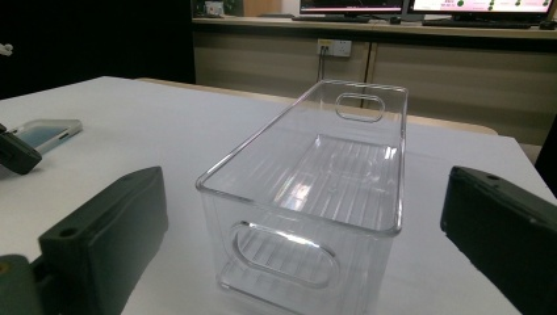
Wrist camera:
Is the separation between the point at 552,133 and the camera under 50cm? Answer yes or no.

no

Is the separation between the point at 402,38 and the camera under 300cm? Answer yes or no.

yes

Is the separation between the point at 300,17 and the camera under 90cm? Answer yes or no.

no

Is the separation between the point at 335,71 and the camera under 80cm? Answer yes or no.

no

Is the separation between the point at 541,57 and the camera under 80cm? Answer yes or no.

no

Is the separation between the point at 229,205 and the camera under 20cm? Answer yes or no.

yes

